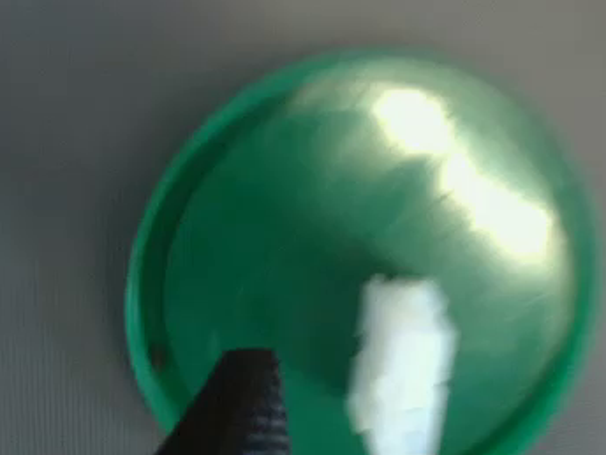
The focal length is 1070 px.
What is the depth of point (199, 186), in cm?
19.6
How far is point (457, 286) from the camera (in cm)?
21.3
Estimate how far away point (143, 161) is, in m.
0.20
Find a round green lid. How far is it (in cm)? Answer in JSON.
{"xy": [353, 168], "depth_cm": 20.3}
